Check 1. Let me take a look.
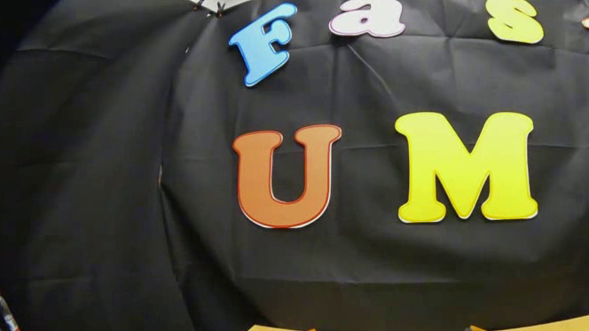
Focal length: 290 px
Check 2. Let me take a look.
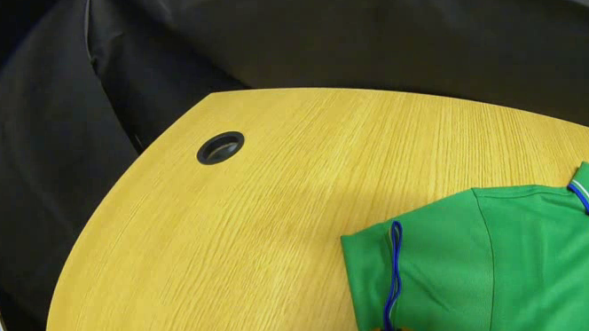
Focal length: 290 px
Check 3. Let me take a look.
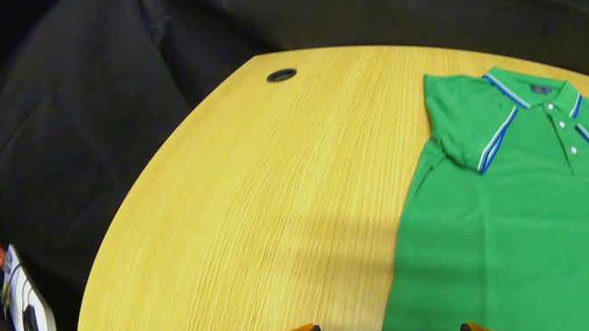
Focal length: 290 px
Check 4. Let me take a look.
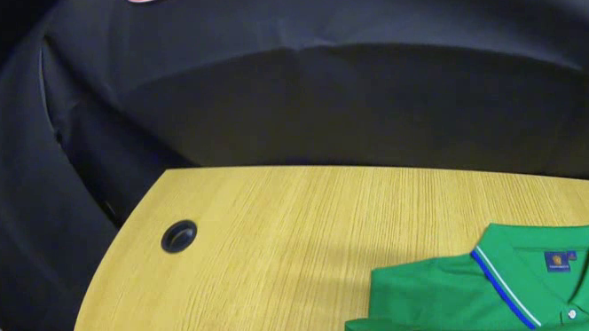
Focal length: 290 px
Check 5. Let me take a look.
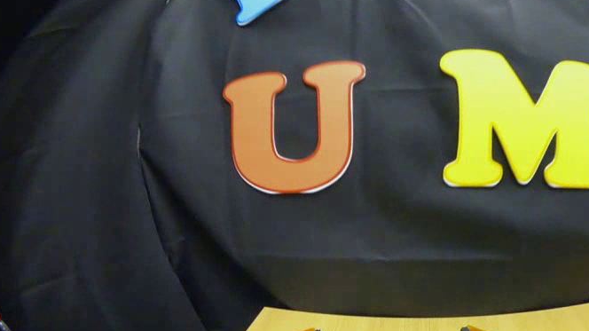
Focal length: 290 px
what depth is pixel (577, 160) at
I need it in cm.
33.9 centimeters.
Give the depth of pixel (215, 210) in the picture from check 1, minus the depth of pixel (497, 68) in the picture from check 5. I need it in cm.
39.2 centimeters.
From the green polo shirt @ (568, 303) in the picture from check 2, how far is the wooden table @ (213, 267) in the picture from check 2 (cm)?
23.5 centimeters.
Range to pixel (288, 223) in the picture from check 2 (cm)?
19.6 centimeters.
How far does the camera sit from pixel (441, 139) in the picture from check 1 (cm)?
61.3 centimeters.
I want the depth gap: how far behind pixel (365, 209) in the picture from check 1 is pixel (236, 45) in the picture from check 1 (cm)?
31.1 centimeters.
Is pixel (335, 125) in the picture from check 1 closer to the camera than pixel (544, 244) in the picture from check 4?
No.
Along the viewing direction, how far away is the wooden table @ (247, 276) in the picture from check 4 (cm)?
26.0 centimeters.
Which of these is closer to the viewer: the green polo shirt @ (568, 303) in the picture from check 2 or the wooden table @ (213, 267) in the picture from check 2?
The green polo shirt.
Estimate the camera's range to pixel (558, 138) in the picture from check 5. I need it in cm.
35.9 centimeters.
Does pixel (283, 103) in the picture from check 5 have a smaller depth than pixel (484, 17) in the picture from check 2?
No.
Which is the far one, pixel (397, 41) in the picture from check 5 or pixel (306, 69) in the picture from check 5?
Pixel (306, 69) in the picture from check 5.
